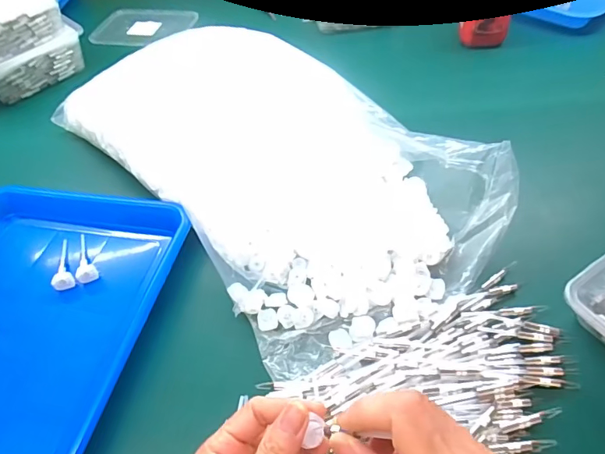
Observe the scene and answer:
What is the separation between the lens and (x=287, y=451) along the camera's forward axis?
25.1cm

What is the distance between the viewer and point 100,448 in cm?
34.6

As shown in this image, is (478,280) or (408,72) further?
(408,72)

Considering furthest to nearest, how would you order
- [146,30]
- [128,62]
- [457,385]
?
[146,30], [128,62], [457,385]

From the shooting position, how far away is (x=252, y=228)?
451 mm

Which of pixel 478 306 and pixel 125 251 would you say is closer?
pixel 478 306

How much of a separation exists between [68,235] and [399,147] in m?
0.369

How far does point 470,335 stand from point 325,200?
199 mm

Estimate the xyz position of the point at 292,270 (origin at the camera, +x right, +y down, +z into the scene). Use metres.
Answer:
(-0.009, 0.040, 0.421)

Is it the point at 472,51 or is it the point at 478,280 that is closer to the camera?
the point at 478,280

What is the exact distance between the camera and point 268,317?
39.2cm

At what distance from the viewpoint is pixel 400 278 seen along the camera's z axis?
398 millimetres

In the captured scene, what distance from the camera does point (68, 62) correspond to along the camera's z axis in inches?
27.47

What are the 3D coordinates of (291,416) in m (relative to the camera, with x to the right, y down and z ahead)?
(-0.006, 0.107, 0.256)

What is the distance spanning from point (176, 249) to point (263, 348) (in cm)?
12.9

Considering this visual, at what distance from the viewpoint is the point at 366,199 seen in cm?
47.9

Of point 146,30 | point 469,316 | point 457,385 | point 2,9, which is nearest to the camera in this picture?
point 457,385

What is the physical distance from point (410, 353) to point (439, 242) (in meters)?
0.114

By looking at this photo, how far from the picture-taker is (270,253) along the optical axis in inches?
17.05

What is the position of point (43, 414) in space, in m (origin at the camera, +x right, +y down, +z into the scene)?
(-0.204, 0.148, 0.357)

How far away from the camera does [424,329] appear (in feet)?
1.202

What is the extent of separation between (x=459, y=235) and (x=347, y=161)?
0.153 meters

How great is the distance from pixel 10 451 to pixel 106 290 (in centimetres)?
14.8
